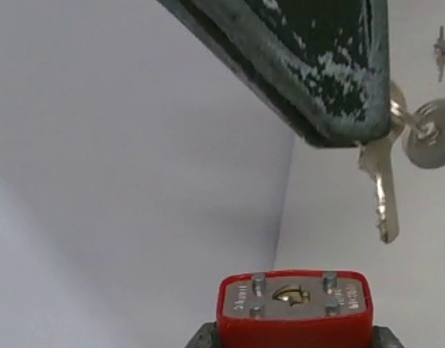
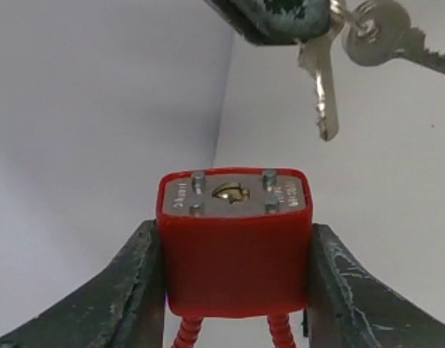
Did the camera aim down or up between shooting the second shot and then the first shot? up
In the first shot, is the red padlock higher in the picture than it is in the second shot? no
